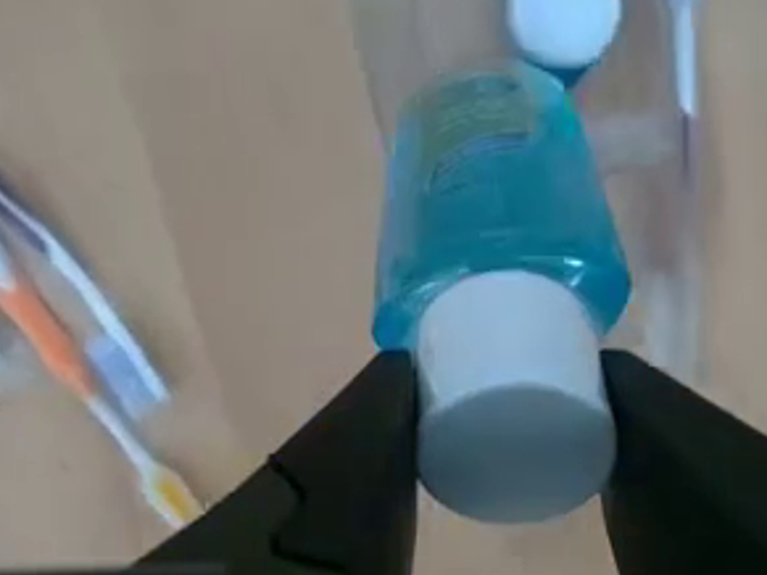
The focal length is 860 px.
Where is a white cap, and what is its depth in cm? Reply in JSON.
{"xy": [517, 420], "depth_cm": 9.1}
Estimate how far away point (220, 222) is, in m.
0.294
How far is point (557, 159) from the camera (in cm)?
12.8
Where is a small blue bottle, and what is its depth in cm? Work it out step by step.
Position in the image: (504, 278)
Edge pixels: (379, 282), (626, 302)
Apparent size = sqrt((626 - 379)^2 + (302 - 282)^2) = 248 px
Physical size: about 3.2 cm
Depth = focal length * physical size / apparent size = 860 * 3.2 / 248 = 11.1 cm
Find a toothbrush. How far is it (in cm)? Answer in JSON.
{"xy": [130, 373], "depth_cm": 31.1}
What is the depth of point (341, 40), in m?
0.274
